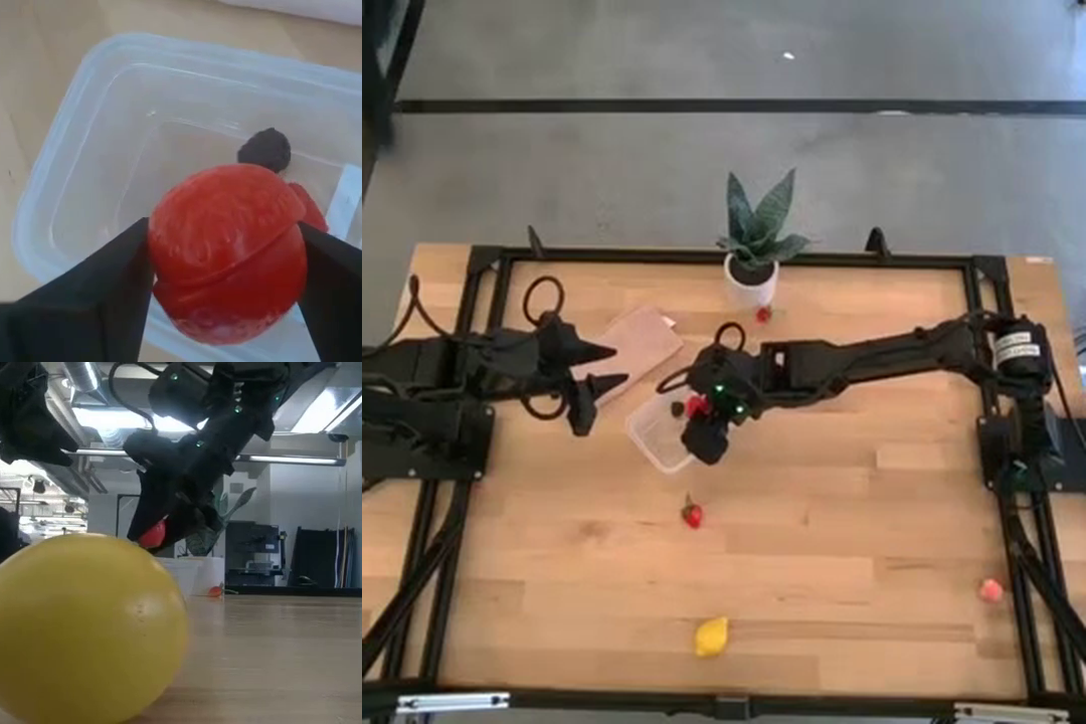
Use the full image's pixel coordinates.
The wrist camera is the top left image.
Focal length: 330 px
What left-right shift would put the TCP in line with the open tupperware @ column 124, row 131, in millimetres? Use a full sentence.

Relative to the jaws, the side-to-side position of the open tupperware @ column 124, row 131 is 51 millimetres to the left.

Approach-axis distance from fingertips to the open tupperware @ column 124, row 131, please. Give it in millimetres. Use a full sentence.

Along the tool axis, the open tupperware @ column 124, row 131 sits beyond the tool tip by 87 millimetres.

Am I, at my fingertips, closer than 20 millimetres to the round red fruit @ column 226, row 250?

nope

